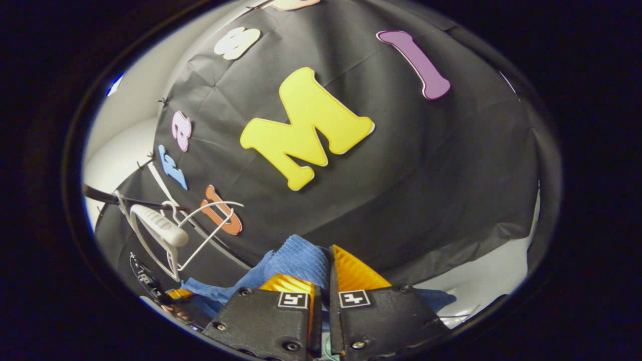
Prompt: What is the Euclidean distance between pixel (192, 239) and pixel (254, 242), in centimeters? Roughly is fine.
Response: Around 47 cm

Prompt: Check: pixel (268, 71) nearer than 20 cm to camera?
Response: No

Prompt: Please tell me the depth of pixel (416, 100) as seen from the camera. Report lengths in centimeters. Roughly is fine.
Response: Around 36 cm

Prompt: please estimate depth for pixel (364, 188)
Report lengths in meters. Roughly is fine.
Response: Around 0.52 m

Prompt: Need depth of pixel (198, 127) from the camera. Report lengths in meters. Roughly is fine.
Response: Around 0.52 m

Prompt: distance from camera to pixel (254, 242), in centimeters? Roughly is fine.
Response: Around 76 cm

